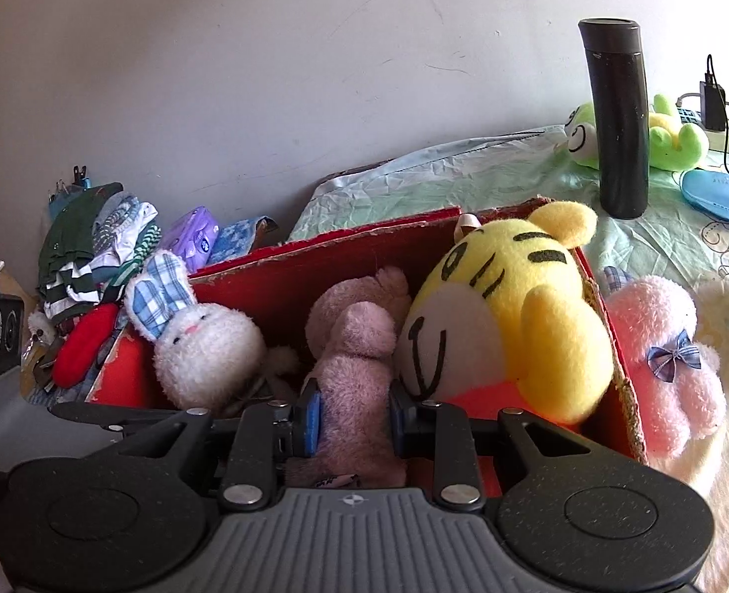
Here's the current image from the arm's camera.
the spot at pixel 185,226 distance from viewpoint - 57.8cm
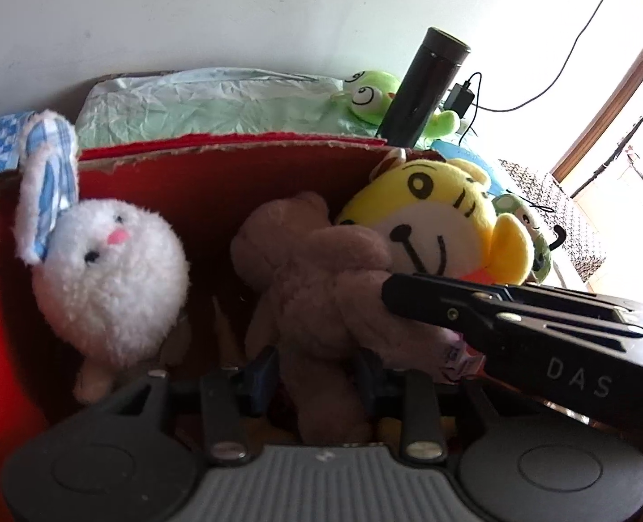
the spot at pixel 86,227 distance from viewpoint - 11.6cm
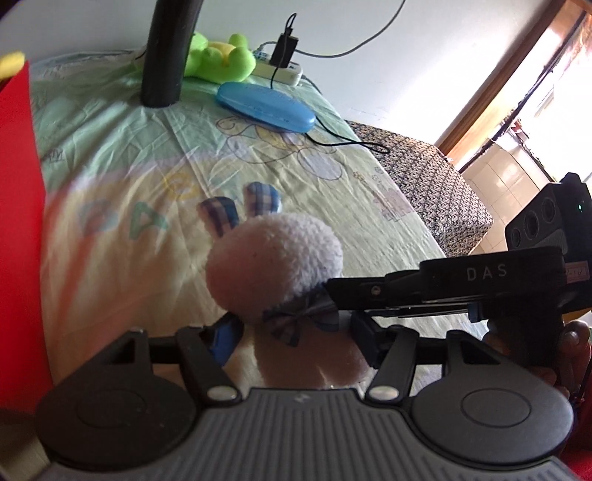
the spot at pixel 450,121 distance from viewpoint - 108.6cm
